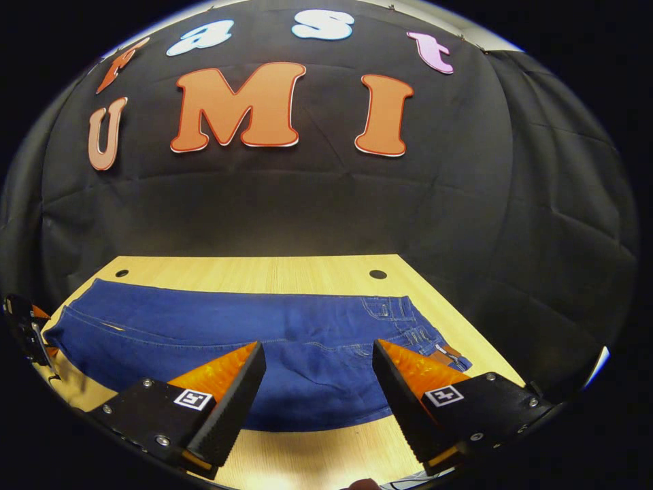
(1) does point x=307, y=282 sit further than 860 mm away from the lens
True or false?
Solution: False.
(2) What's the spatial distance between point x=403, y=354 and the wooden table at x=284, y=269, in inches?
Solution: Straight line: 18.7 in.
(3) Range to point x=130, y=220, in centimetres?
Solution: 45.7 cm, roughly.
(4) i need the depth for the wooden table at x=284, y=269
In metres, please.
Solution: 0.561 m, roughly.
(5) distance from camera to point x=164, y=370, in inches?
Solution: I'd estimate 8.5 in.
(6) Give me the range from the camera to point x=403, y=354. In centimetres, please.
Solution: 11.4 cm, roughly.
